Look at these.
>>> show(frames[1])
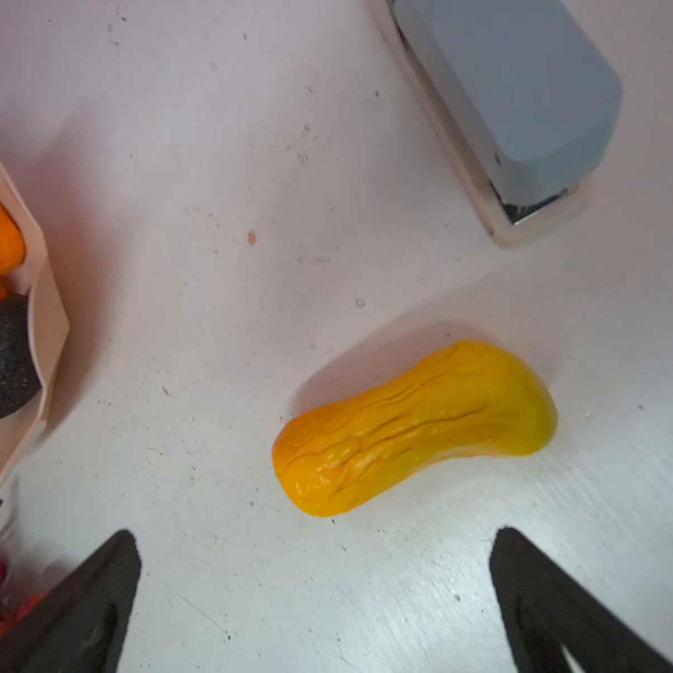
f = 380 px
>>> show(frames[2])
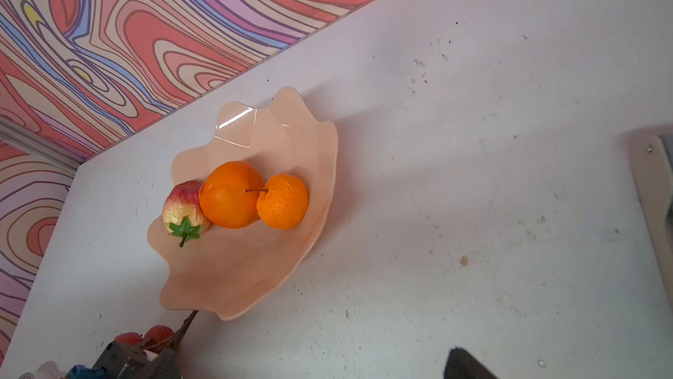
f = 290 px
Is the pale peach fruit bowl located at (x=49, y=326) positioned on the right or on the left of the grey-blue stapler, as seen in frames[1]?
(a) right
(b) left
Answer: b
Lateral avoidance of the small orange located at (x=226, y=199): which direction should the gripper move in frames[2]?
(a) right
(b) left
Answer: a
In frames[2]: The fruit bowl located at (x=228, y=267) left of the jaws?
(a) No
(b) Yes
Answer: b
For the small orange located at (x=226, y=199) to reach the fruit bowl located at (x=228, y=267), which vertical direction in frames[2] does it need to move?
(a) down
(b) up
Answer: a
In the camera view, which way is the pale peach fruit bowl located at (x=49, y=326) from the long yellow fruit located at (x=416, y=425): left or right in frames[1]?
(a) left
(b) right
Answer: a
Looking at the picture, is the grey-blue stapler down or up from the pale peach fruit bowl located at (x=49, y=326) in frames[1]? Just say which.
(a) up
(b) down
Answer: a
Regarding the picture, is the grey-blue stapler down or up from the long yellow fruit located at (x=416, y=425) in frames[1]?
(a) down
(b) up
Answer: b
